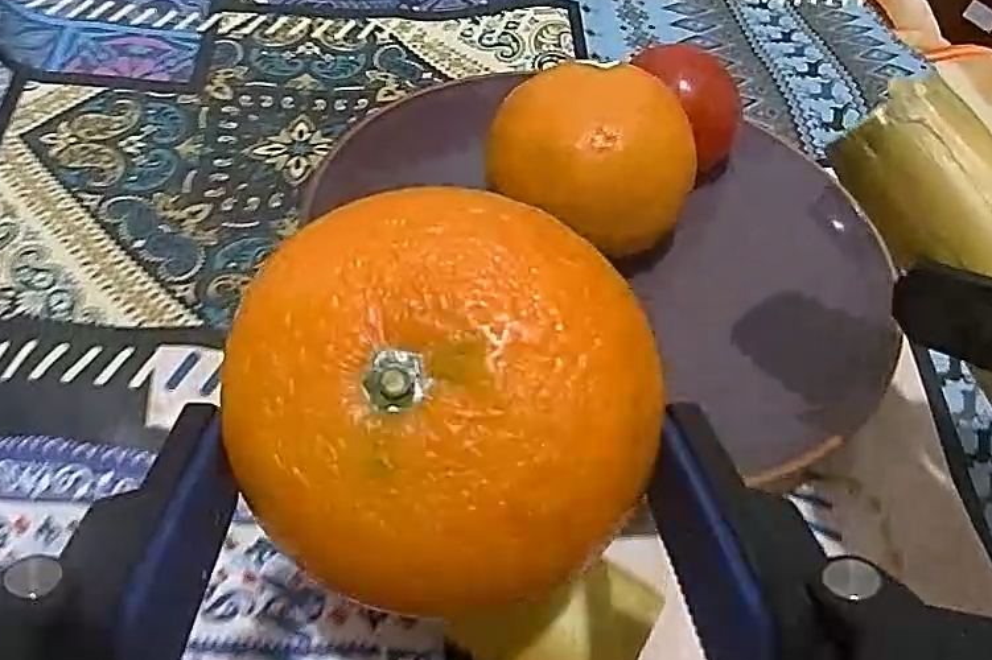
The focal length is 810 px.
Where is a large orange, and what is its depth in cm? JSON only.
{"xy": [440, 400], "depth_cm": 9.4}
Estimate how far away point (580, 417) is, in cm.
9.5
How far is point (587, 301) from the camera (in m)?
0.10
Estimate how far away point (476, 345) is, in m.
0.10
